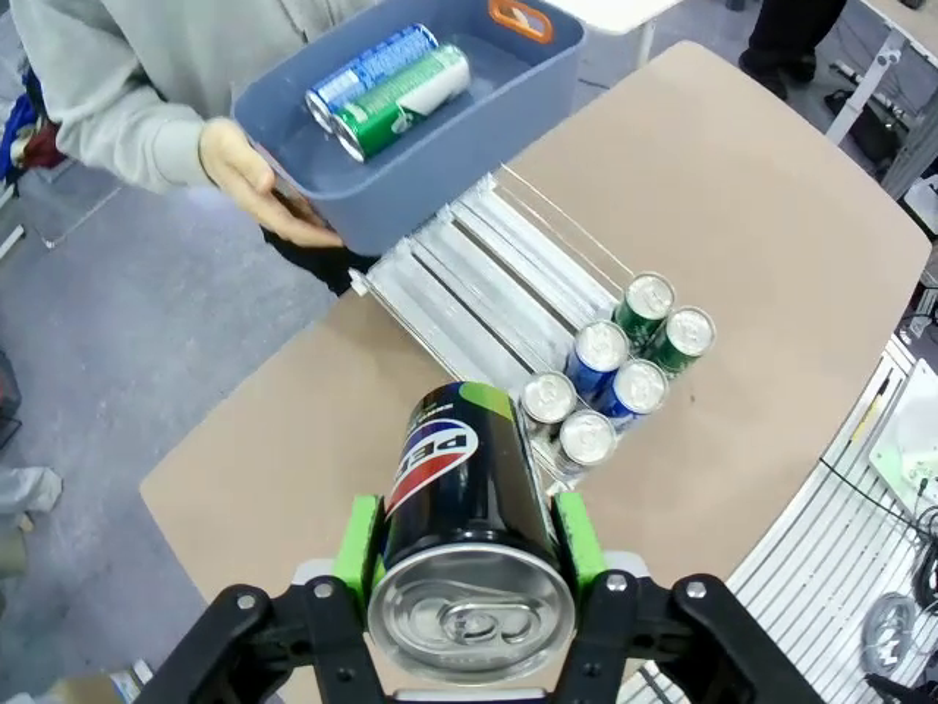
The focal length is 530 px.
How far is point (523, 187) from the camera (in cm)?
71.5
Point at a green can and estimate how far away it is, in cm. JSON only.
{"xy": [682, 341], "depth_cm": 48.9}
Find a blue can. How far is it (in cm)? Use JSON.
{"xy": [601, 345], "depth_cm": 49.2}
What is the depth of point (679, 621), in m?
0.09
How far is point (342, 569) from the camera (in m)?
0.11
